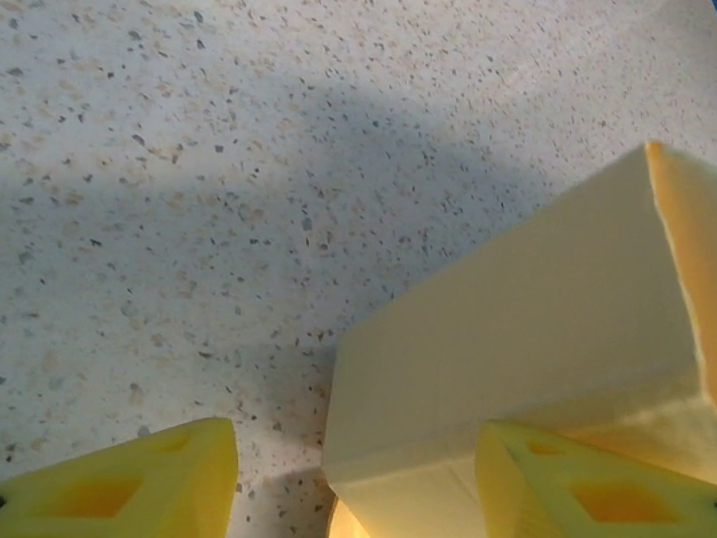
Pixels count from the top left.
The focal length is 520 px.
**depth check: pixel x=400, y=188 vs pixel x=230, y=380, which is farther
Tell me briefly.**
Pixel x=400, y=188 is the more distant one.

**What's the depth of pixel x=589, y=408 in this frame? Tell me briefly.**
Maybe 0.084 metres.

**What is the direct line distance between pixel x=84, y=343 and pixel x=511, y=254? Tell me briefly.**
Somewhere around 0.108 metres.

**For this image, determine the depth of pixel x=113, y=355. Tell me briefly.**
Roughly 0.136 metres.

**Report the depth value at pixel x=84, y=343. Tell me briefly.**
Estimated at 0.132 metres.

